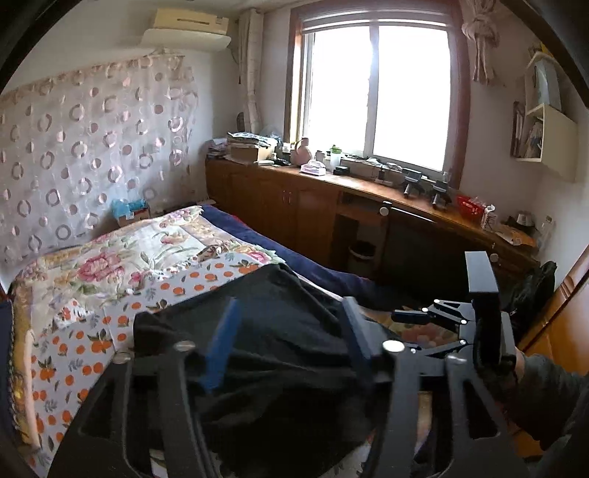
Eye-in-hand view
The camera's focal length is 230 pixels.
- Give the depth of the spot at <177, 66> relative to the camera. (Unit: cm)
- Maybe 136.5 cm.
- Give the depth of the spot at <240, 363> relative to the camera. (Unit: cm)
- Maybe 25.0 cm.
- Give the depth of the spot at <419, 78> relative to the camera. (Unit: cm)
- Maybe 105.4 cm.
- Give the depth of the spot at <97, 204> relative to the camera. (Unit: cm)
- Maybe 136.6 cm.
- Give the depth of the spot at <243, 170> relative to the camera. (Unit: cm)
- Maybe 176.0 cm.
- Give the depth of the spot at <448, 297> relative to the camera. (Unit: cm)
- Maybe 66.9 cm.
